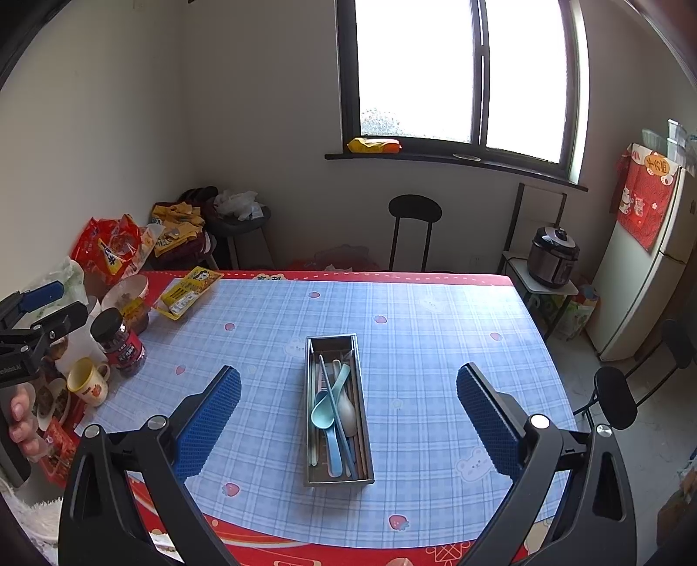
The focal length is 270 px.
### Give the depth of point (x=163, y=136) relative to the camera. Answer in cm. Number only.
91.8

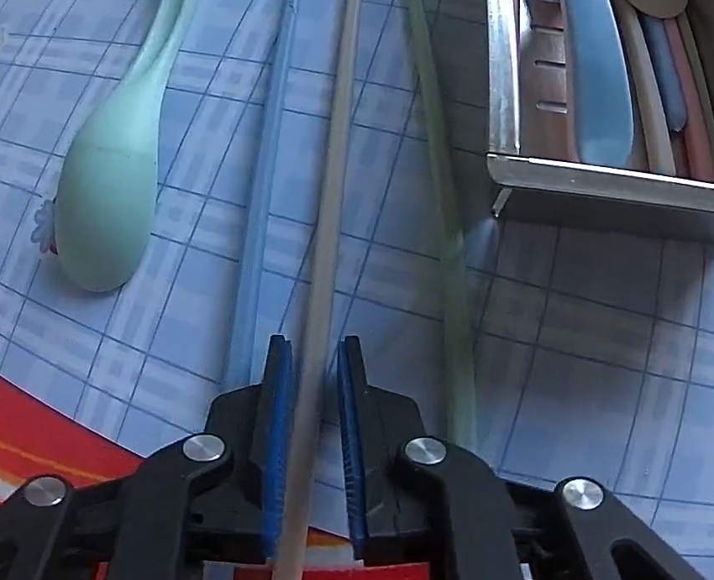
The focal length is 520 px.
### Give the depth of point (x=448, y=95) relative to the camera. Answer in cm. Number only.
15.0

